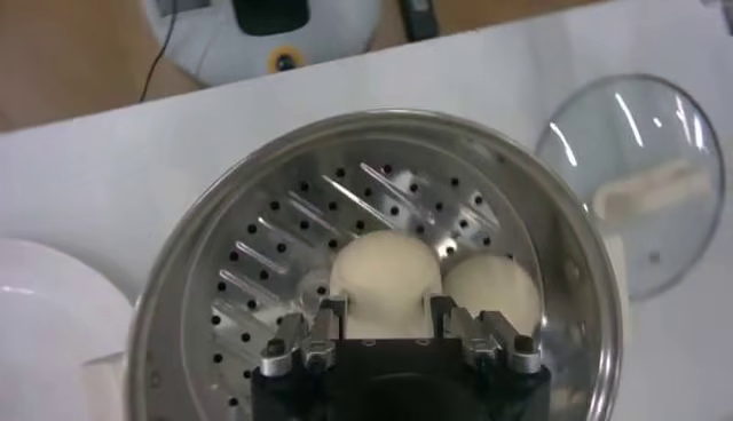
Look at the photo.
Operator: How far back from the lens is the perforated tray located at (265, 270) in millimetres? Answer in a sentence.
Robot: The depth is 265 mm.
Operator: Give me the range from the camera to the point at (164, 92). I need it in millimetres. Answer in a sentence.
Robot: I'd estimate 1011 mm.
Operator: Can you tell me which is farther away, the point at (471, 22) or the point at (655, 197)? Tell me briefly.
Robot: Probably the point at (471, 22).
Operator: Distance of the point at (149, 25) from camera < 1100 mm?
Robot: yes
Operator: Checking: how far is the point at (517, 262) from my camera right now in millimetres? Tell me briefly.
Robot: 298 mm.
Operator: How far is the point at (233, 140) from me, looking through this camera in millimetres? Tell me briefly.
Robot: Maybe 399 mm.
